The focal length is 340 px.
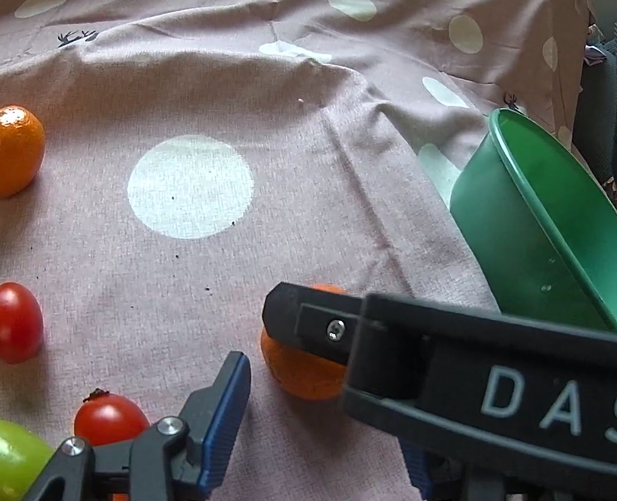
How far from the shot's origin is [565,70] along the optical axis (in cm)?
45.5

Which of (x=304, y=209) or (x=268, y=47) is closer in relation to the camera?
(x=304, y=209)

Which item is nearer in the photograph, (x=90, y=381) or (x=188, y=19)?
(x=90, y=381)

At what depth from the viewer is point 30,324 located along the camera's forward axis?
9.2 cm

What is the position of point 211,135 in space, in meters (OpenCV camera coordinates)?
(-0.058, -0.069, 0.191)

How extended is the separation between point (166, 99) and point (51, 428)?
18.2 centimetres

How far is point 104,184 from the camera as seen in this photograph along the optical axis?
5.97 inches

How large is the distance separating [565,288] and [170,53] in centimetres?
25.3

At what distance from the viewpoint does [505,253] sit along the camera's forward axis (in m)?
0.151

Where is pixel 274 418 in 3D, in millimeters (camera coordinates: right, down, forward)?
(-14, 65, 122)

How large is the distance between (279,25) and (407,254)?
290 millimetres

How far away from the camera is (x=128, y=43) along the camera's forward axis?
0.186 metres

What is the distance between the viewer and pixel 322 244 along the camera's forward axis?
0.569 ft

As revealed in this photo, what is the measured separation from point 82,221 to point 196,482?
13.2 centimetres

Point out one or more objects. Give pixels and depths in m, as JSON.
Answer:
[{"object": "spotted cloth", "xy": [266, 78], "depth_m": 0.207}]

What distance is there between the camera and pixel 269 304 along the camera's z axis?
0.356ft

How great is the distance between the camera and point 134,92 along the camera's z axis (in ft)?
0.559
